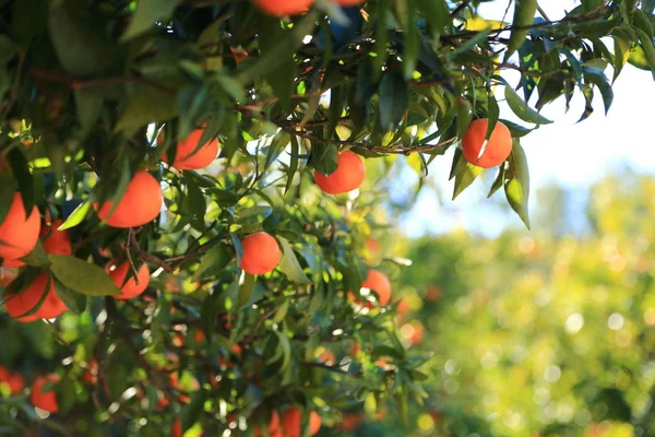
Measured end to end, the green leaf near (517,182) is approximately 0.11 m.
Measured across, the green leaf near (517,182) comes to 0.03 m.
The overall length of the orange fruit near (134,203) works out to 0.07 m.
